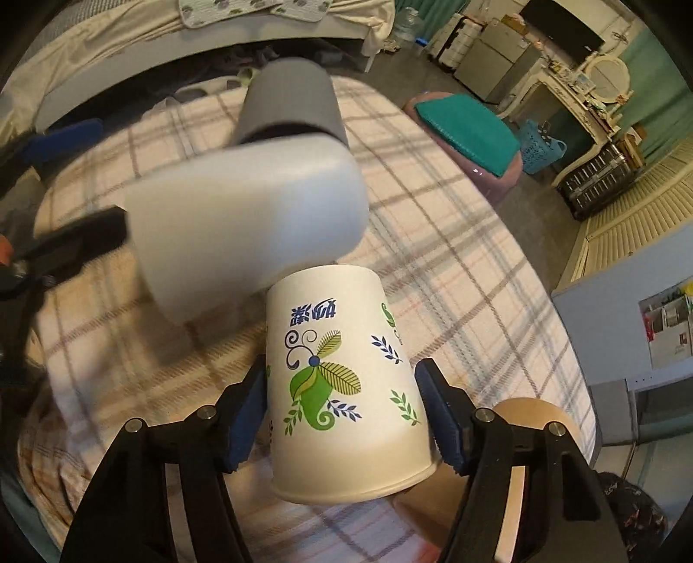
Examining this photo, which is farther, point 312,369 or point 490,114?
point 490,114

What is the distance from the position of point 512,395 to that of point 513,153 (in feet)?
1.581

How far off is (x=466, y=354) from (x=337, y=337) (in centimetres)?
12.3

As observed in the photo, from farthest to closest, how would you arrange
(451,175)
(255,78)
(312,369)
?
(451,175) → (255,78) → (312,369)

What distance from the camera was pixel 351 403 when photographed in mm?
74

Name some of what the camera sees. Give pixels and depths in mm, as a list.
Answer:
- leaf-printed white paper cup [342,381]: 77 mm
- plain white cup [243,234]: 90 mm

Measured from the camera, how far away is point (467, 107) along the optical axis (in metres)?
0.421

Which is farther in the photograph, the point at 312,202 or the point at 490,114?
the point at 490,114

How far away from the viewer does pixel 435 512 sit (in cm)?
7.6

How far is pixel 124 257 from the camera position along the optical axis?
0.123 m

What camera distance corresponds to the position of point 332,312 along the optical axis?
0.293 ft

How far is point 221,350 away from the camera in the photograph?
127 mm

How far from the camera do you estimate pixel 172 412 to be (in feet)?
0.351

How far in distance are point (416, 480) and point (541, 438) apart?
0.046 meters

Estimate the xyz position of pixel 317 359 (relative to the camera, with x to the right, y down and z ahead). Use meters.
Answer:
(-0.009, 0.021, 0.082)

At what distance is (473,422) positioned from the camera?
7.0 centimetres

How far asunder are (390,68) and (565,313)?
74.37 inches

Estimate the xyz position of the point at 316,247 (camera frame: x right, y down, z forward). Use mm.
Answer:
(-13, -19, 112)
